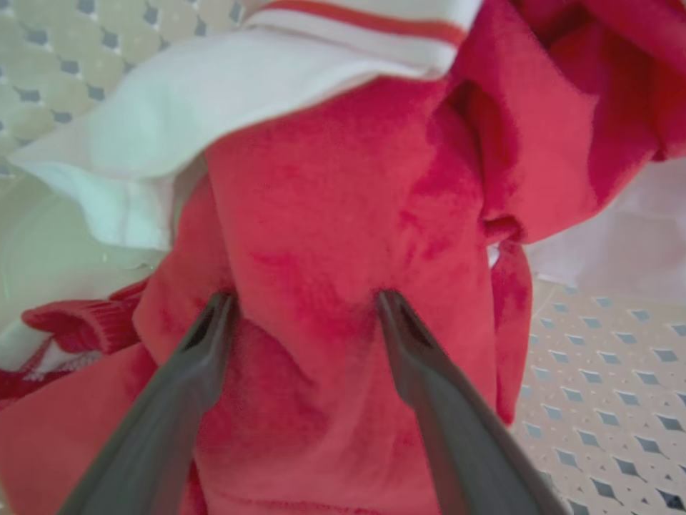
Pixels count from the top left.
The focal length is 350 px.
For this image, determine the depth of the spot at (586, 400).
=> 15.3 cm
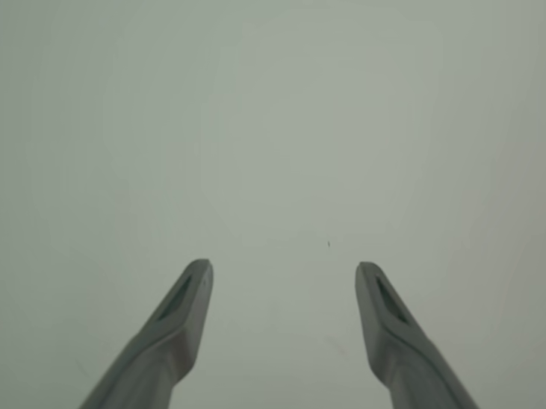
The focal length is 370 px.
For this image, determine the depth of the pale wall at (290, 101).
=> 56.7 cm
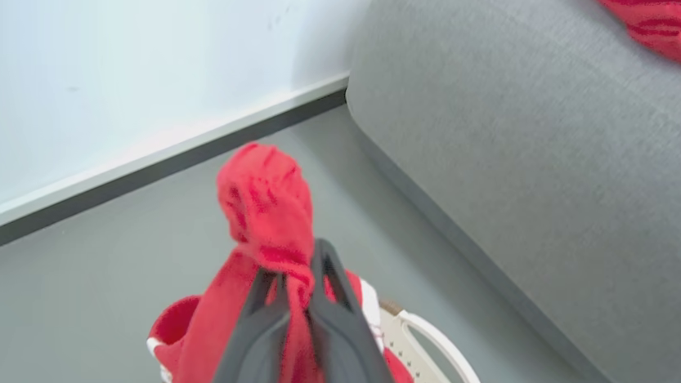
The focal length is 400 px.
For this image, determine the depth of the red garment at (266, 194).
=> 8.7 cm
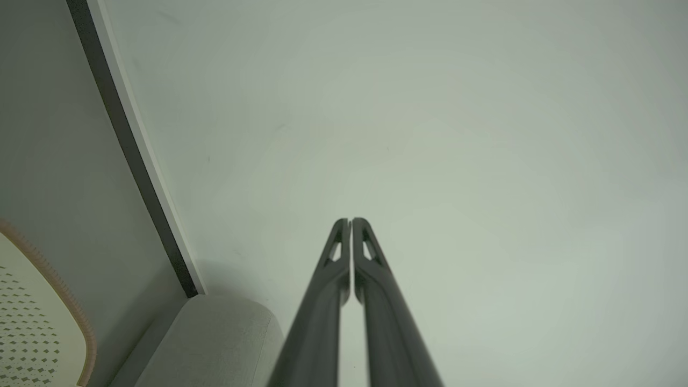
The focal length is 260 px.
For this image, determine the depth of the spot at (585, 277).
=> 78.3 cm
